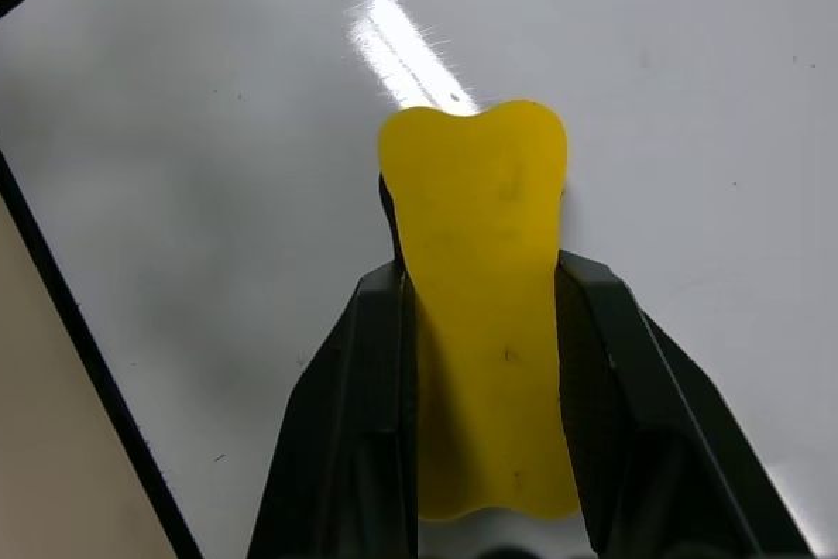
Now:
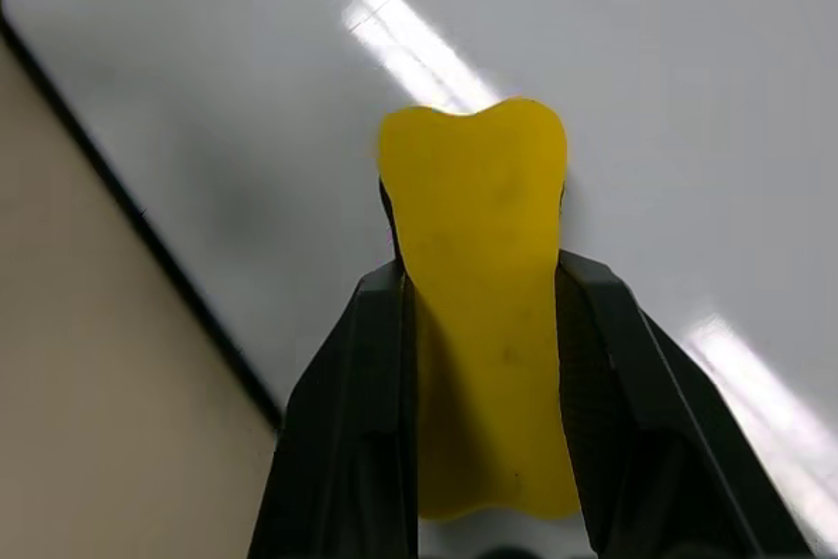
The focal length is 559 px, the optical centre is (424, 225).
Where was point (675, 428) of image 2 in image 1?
on the gripper
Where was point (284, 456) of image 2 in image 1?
on the gripper
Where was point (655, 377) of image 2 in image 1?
on the gripper
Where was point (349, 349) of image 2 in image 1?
on the gripper
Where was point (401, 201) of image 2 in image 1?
moved
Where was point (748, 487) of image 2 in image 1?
on the gripper
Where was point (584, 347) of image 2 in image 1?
on the gripper
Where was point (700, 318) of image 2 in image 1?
hidden
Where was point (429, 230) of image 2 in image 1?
moved
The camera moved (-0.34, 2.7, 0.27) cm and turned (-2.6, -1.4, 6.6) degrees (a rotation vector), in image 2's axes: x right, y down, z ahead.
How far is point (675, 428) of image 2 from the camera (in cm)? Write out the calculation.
Match in image 1: it moves with the camera, so can't triangulate
Depth ≈ 6.1 cm
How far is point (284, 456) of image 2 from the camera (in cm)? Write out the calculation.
Match in image 1: it moves with the camera, so can't triangulate
Depth ≈ 6.0 cm
